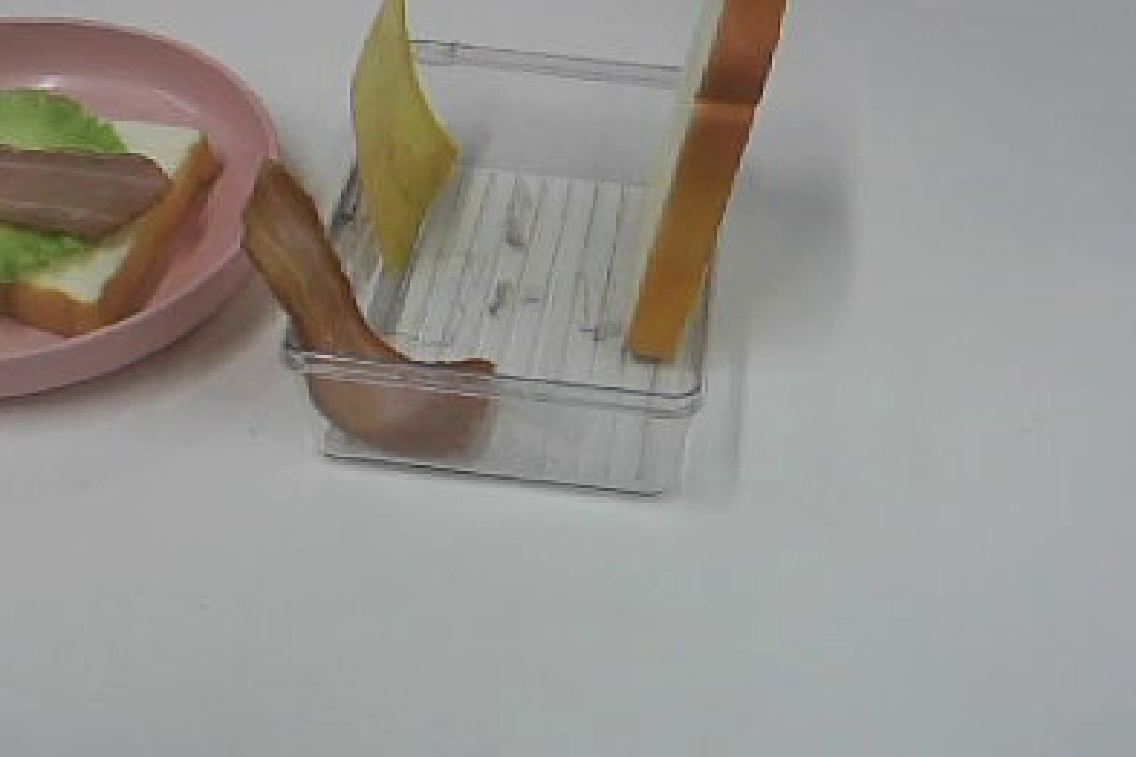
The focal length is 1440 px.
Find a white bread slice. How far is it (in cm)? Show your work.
Location: (744, 15)
Edges: (672, 125), (744, 147)
Size in the image = sqrt((744 - 672)^2 + (147 - 125)^2) = 75 px
Actual size: about 2.4 cm
Depth = focal length * actual size / size in the image = 1440 * 2.4 / 75 = 46.1 cm
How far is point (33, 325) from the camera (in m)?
0.504
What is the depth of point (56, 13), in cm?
65.3
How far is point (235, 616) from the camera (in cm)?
43.9
